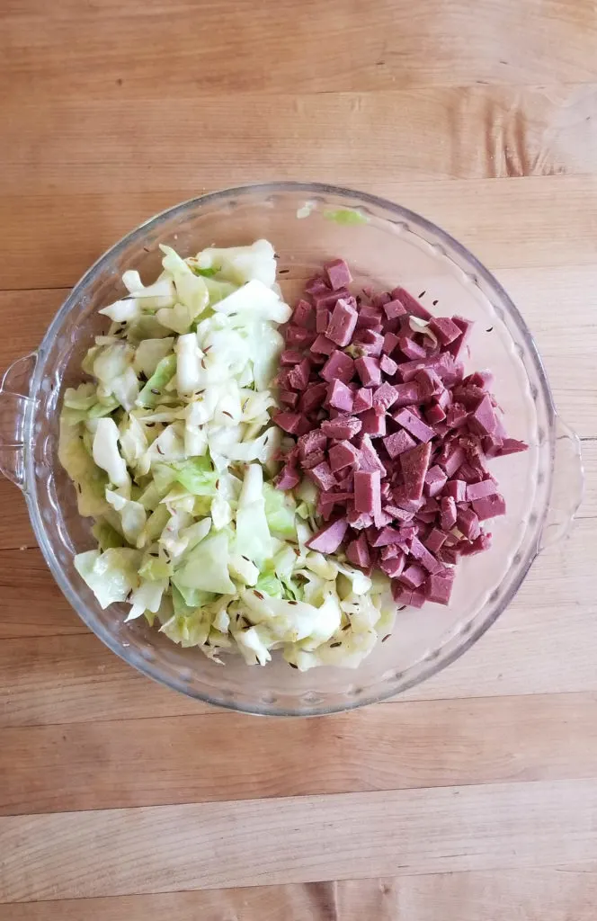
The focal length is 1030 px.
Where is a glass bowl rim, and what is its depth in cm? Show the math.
Location: (264, 192)
Opposite edges: (253, 711), (301, 184)
Size in pixels = sqrt((301 - 253)**2 + (711 - 184)**2) = 529 px
True size ~ 24.2 cm
Distance from the camera = focal length * true size / size in pixels = 1030 * 24.2 / 529 = 47.1 cm
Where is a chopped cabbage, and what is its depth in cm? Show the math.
Location: (207, 472)
Opposite edges: (133, 270), (269, 660)
Size in pixels = sqrt((269 - 133)**2 + (660 - 270)**2) = 413 px
True size ~ 18.4 cm
Distance from the camera = focal length * true size / size in pixels = 1030 * 18.4 / 413 = 45.9 cm
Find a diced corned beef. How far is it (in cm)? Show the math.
Location: (415, 416)
Opposite edges: (330, 262), (446, 602)
Size in pixels = sqrt((446 - 330)**2 + (602 - 262)**2) = 359 px
True size ~ 16.2 cm
Distance from the camera = focal length * true size / size in pixels = 1030 * 16.2 / 359 = 46.5 cm
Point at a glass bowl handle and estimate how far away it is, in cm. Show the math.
Location: (563, 487)
Opposite edges: (556, 542), (570, 428)
Size in pixels = sqrt((570 - 556)**2 + (542 - 428)**2) = 115 px
True size ~ 5.5 cm
Distance from the camera = focal length * true size / size in pixels = 1030 * 5.5 / 115 = 49.3 cm
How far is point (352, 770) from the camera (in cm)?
50.2
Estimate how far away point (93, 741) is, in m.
0.50
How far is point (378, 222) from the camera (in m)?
0.49
